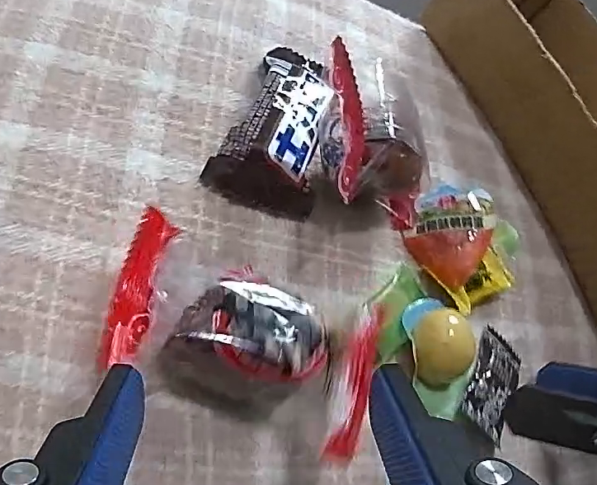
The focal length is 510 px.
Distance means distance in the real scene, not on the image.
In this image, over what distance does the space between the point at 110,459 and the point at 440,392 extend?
135mm

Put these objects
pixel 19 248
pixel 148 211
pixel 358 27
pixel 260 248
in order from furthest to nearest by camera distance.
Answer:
1. pixel 358 27
2. pixel 260 248
3. pixel 148 211
4. pixel 19 248

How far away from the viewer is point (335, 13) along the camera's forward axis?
255mm

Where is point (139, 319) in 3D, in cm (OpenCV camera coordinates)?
(-4.5, 2.2, 13.8)

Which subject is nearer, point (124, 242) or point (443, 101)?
point (124, 242)

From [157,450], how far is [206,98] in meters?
0.13

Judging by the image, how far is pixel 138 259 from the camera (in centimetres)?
14.3

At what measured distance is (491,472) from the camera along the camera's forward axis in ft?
0.24

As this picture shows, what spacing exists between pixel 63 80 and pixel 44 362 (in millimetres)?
100

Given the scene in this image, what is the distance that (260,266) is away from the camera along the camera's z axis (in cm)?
17.1

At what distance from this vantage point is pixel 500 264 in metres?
0.22

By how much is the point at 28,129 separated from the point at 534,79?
0.789ft

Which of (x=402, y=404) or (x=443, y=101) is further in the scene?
(x=443, y=101)

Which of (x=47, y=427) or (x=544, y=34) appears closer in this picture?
(x=47, y=427)

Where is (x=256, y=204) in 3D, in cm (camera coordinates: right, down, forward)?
(-1.5, -1.3, 18.0)

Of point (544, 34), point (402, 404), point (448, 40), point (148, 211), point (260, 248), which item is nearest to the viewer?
point (402, 404)

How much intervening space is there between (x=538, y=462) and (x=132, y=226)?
196mm

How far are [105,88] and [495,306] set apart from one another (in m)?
0.19

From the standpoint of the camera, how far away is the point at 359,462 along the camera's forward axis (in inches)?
6.12

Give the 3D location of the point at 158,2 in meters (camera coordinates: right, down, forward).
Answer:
(-0.059, -0.105, 0.198)

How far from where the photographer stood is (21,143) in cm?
14.5

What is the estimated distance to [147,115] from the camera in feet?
0.57

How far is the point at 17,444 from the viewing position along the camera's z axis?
11.0 centimetres
